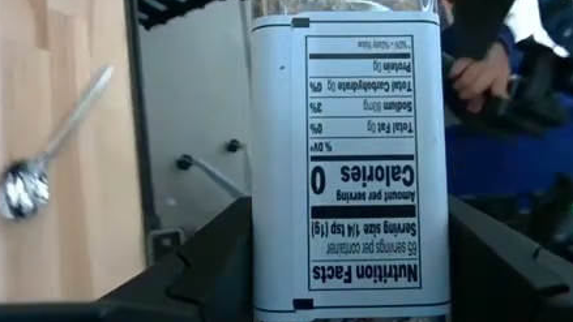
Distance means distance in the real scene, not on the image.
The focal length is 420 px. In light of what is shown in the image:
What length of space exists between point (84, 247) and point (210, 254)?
372mm

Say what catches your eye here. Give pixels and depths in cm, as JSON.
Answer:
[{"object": "seasoning jar", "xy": [347, 167], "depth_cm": 8.6}]

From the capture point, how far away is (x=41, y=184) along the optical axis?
355 mm

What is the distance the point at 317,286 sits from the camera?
0.084m

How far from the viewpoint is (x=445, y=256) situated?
8.6cm

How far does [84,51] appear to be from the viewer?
0.443 meters

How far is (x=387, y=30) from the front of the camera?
86 mm

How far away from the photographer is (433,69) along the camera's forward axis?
87 mm

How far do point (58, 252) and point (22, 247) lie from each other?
0.031 meters

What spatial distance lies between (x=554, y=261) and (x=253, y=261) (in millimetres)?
55

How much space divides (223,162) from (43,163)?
66.30 inches

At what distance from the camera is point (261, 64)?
0.088 metres

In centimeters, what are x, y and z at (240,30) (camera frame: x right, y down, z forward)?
(-26.9, -77.8, 249.2)

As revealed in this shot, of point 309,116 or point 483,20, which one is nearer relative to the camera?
point 309,116

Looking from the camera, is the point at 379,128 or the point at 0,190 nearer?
the point at 379,128

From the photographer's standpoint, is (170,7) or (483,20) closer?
(483,20)

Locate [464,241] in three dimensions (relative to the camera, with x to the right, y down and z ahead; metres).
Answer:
(0.034, 0.015, 0.081)

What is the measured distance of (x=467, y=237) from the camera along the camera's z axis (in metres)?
0.080
